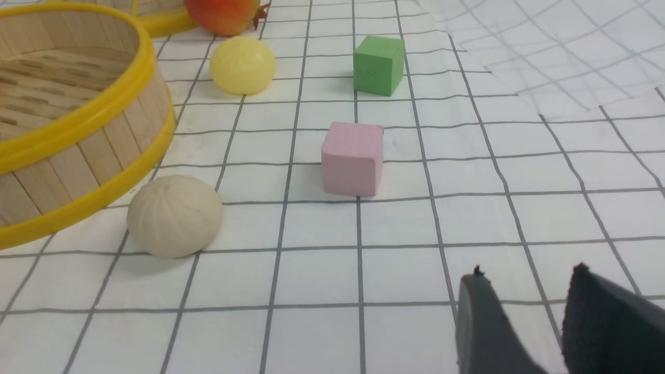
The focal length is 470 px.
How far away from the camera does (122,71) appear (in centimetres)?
38.4

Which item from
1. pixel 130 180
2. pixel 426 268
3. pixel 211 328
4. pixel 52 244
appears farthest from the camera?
pixel 130 180

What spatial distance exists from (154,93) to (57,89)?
9.9cm

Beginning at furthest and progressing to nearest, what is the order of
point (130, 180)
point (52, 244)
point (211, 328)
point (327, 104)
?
point (327, 104) → point (130, 180) → point (52, 244) → point (211, 328)

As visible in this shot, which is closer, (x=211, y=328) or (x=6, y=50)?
(x=211, y=328)

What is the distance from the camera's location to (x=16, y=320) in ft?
0.82

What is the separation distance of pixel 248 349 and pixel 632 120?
31.3 centimetres

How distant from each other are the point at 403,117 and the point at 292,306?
0.607ft

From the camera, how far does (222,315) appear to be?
0.807 ft

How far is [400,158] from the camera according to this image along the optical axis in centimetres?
33.2

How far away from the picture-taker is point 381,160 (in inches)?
12.07

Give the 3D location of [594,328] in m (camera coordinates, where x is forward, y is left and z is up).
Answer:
(0.097, -0.051, -0.027)

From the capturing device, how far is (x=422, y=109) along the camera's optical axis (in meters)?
0.37

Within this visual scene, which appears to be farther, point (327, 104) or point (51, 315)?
point (327, 104)

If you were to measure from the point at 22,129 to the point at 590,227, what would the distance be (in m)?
0.38

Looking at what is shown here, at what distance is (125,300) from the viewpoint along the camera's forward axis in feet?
0.84

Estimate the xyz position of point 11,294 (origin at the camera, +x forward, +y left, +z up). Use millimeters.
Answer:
(262, 184, -55)

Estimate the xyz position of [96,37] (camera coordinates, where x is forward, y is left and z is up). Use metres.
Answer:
(0.406, 0.211, 0.136)

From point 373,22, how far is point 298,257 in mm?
315

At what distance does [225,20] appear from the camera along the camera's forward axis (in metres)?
0.46

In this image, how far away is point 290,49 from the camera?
0.46 meters

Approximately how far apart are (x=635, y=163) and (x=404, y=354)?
0.21 metres

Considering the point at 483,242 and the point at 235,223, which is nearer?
the point at 483,242
